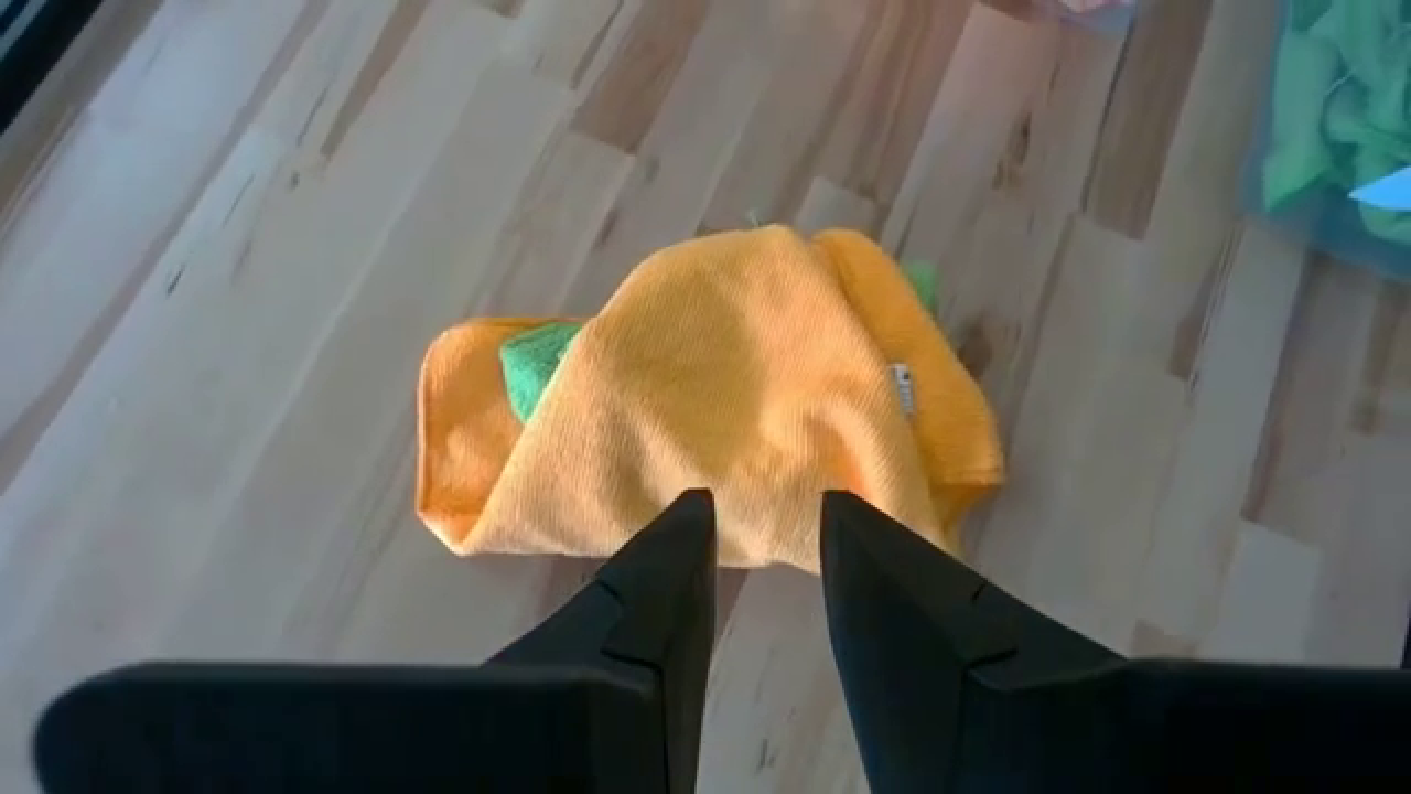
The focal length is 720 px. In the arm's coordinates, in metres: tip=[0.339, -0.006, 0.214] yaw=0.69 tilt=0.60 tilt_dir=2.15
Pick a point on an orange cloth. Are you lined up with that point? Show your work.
Orange cloth: at (728, 398)
Going straight down, the gripper lands at: (698, 565)
Offset right in the picture ≈ 0.009 m
Offset up in the picture ≈ 0.065 m
Picture right, in the arm's axes = (cos(yaw), sin(yaw)) = (cos(0.69), sin(0.69)) = (0.771, 0.637)
Picture up, in the arm's axes = (-sin(yaw), cos(yaw)) = (-0.637, 0.771)
Move = offset right · picture right + offset up · picture up = 0.009 · (0.771, 0.637) + 0.065 · (-0.637, 0.771) = (-0.034, 0.056) m
New position = tip + move = (0.339, -0.006) + (-0.034, 0.056) = (0.305, 0.050) m
Distance to move = √((-0.034)² + 0.056²) = 0.066 m
Lined up (within 0.02 m)? 0.066 ≥ 0.02, so no
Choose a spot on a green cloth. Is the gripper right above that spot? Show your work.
Green cloth: at (534, 358)
Going straight down, the gripper lands at: (698, 565)
Offset right in the picture ≈ -0.074 m
Offset up in the picture ≈ 0.087 m
Picture right, in the arm's axes = (cos(yaw), sin(yaw)) = (cos(0.69), sin(0.69)) = (0.771, 0.637)
Picture up, in the arm's axes = (-sin(yaw), cos(yaw)) = (-0.637, 0.771)
Move = offset right · picture right + offset up · picture up = -0.074 · (0.771, 0.637) + 0.087 · (-0.637, 0.771) = (-0.112, 0.020) m
New position = tip + move = (0.339, -0.006) + (-0.112, 0.020) = (0.227, 0.014) m
Distance to move = √((-0.112)² + 0.020²) = 0.114 m
Lined up (within 0.02 m)? 0.114 ≥ 0.02, so no
